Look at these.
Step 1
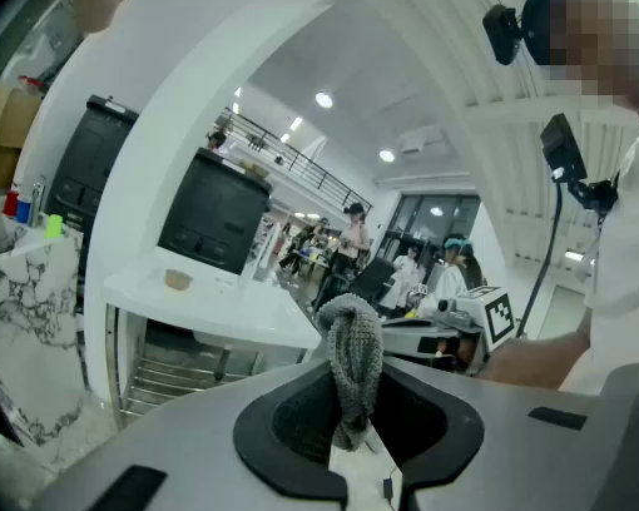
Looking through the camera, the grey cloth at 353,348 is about 0.3 ft away.
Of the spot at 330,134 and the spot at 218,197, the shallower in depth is the spot at 218,197.
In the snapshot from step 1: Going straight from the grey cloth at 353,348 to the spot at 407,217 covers 22.0 ft.
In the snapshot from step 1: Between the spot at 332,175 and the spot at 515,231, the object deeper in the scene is the spot at 332,175.
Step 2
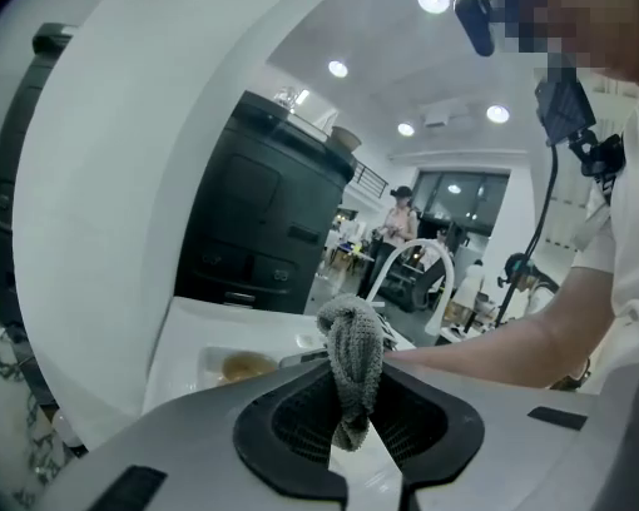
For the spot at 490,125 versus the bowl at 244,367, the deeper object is the spot at 490,125.
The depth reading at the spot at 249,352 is 1.2 ft.
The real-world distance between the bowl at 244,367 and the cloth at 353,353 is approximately 1.1 ft.
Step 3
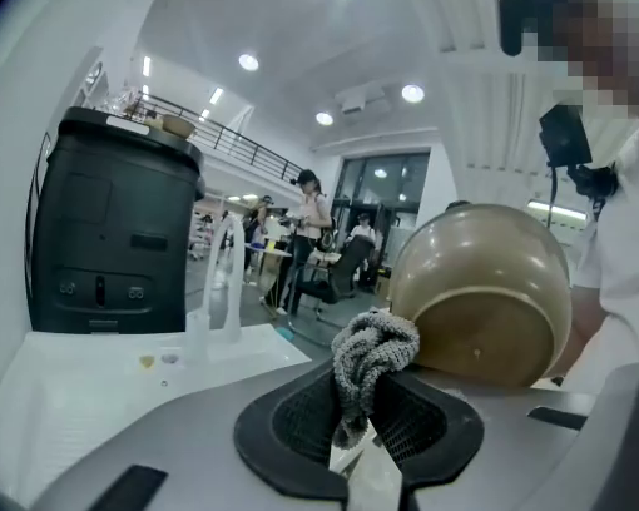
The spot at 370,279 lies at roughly 15.4 ft from the camera.
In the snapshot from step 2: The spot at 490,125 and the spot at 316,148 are 17.0 ft apart.
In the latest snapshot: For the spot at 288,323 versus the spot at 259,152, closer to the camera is the spot at 288,323.
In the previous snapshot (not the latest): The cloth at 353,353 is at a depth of 0.3 ft.
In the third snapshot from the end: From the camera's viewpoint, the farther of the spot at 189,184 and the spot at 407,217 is the spot at 407,217.
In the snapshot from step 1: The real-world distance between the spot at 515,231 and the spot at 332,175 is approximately 18.2 ft.
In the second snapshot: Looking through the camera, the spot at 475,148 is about 11.5 ft away.
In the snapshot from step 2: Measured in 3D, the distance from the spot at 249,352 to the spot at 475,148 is 19.5 ft.
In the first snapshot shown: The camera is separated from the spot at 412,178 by 18.2 ft.
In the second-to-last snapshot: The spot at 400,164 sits 20.1 ft from the camera.
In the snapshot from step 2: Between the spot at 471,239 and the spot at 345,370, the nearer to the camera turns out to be the spot at 345,370.
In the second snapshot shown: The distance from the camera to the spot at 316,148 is 1.8 ft.
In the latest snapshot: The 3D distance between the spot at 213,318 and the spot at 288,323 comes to 2.3 ft.
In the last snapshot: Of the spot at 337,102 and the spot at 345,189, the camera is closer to the spot at 337,102.
